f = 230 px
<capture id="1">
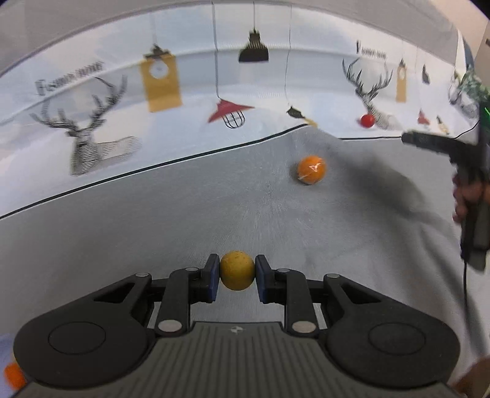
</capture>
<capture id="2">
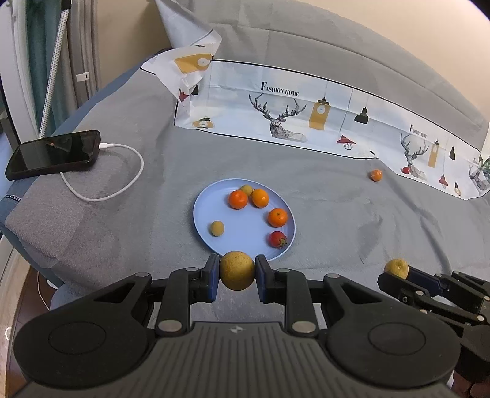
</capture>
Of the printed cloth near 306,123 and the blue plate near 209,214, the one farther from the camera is the printed cloth.
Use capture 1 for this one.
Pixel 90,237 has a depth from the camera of twenty-three centimetres.
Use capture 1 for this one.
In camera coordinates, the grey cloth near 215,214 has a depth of twenty-six centimetres.
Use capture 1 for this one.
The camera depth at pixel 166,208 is twenty-six centimetres.
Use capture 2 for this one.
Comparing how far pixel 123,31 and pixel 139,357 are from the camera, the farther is pixel 123,31.
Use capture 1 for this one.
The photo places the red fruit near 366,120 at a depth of forty centimetres.
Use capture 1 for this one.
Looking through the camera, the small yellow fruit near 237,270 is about thirteen centimetres away.
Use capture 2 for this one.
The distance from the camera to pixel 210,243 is thirty-nine centimetres.
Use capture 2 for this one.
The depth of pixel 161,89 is forty-six centimetres.
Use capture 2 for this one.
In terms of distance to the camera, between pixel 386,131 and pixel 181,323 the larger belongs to pixel 386,131.
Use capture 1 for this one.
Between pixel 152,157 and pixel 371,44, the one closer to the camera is pixel 152,157.
